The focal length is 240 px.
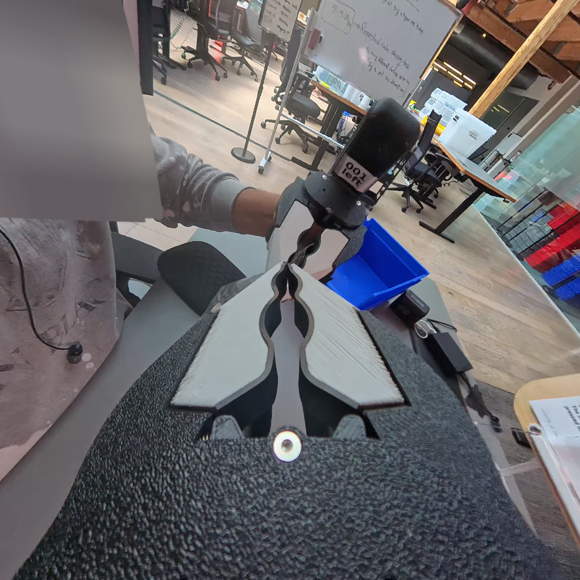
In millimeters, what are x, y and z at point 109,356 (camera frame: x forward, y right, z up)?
(335, -249, -91)

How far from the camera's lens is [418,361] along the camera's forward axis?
76 mm

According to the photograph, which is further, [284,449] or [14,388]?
[14,388]

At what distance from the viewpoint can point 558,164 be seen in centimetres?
401.4

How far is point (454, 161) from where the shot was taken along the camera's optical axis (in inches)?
112.27

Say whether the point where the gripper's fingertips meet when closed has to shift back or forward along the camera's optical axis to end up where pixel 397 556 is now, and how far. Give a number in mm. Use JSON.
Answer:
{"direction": "back", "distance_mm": 114}

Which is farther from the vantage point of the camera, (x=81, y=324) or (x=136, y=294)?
(x=136, y=294)

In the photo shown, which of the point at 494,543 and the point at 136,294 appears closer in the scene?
the point at 494,543

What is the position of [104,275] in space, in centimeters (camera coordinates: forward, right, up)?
(32.0, -24.4, 1.9)

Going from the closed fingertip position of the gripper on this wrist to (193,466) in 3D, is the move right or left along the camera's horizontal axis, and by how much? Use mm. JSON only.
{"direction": "left", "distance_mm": 19}

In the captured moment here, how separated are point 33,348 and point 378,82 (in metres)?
2.553

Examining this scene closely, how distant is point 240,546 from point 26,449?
0.351m

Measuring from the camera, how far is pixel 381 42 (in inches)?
69.07

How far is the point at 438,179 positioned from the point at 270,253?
3.712m

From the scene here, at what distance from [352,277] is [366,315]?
0.571 m

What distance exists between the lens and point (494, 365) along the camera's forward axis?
186.5 cm

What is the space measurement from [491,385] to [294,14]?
2.927m

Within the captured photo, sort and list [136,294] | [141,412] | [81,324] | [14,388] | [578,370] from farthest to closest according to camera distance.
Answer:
[578,370] > [136,294] > [81,324] > [14,388] > [141,412]

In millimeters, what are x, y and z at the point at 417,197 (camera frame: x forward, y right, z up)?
(3637, 1898, 1388)

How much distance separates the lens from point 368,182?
238mm

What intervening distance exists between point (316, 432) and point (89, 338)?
338mm

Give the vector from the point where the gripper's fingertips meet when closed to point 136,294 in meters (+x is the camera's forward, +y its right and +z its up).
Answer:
(0.374, -0.333, -0.024)

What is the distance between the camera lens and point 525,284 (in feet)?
11.265

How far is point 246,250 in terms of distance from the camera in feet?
1.889

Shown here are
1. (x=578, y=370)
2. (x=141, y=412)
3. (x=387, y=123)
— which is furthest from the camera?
(x=578, y=370)

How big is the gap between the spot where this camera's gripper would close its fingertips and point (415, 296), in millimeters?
575

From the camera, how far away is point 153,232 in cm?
142.6
